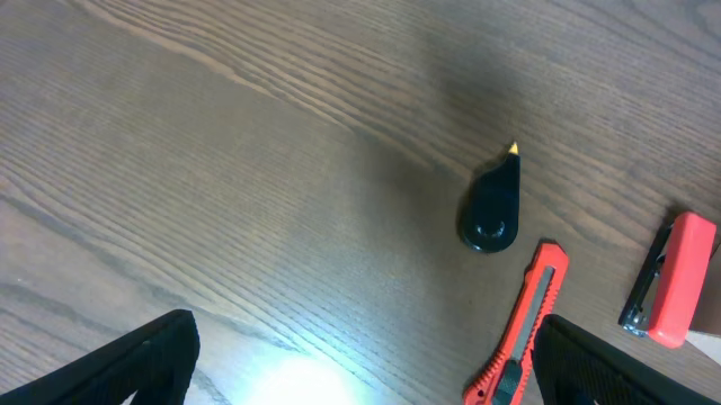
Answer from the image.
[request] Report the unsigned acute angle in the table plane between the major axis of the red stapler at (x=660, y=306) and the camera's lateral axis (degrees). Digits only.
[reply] 63
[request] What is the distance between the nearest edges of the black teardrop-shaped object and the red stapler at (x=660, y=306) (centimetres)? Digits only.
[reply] 10
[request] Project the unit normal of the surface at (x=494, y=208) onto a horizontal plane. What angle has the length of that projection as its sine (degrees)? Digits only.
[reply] 3
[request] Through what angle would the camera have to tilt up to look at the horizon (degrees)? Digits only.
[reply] 78
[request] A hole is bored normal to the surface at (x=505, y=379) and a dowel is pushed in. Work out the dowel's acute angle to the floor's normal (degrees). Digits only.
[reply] 5
